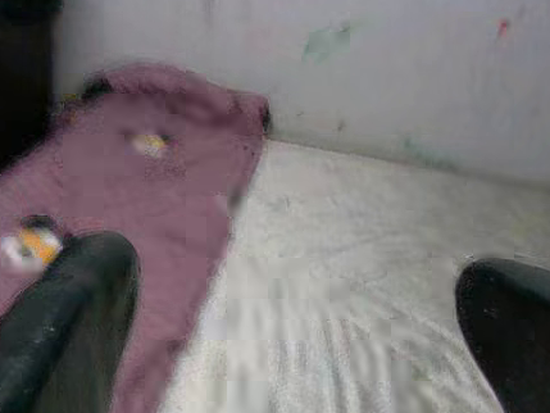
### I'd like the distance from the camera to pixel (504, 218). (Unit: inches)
Somewhere near 47.1 inches.

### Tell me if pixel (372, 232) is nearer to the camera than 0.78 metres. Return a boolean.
false

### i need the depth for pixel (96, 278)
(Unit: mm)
Estimated at 80 millimetres.

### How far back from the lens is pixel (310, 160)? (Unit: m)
1.303 metres from the camera.

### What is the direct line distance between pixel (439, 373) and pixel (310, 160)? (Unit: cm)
I'd say 72.5 centimetres.

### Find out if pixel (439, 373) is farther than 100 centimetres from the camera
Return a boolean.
false

